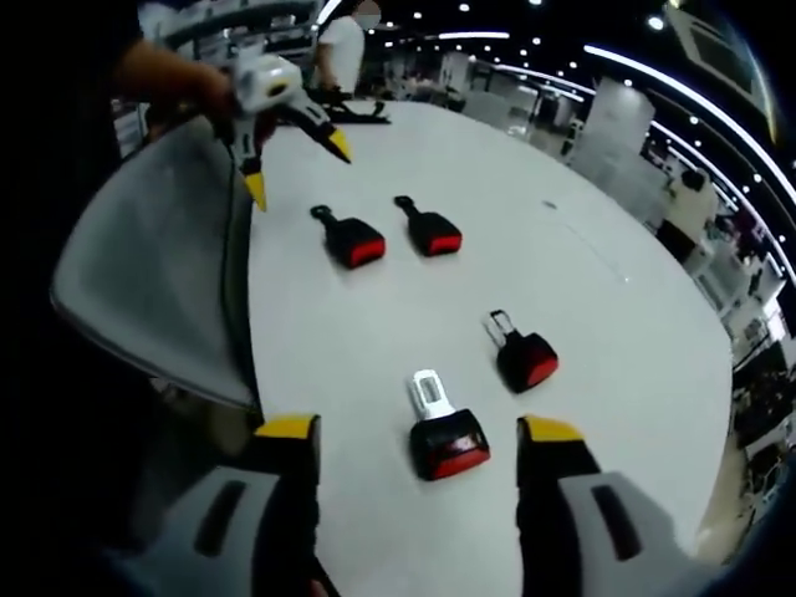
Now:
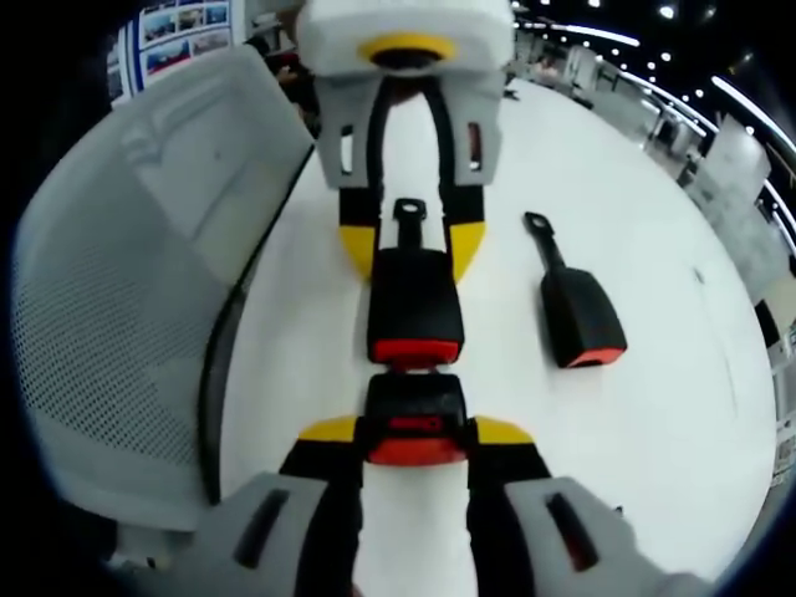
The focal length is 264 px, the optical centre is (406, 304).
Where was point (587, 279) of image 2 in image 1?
[432, 213]
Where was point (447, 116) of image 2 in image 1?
[340, 152]
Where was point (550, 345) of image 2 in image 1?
[418, 249]
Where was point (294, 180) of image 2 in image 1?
[246, 208]
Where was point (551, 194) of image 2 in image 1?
[413, 182]
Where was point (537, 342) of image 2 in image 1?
[411, 250]
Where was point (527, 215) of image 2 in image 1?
[396, 198]
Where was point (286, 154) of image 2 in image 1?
[239, 191]
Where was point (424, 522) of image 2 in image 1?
[378, 335]
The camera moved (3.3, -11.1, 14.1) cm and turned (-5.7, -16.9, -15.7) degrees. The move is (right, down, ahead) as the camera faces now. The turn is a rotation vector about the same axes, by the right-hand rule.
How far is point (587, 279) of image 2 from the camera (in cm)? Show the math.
Match in image 1: (432, 213)
Lens distortion: too large to triangulate
Estimated depth ~ 16.3 cm
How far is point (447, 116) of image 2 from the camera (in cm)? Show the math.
Match in image 1: (340, 152)
Lens distortion: too large to triangulate
Estimated depth ~ 10.5 cm
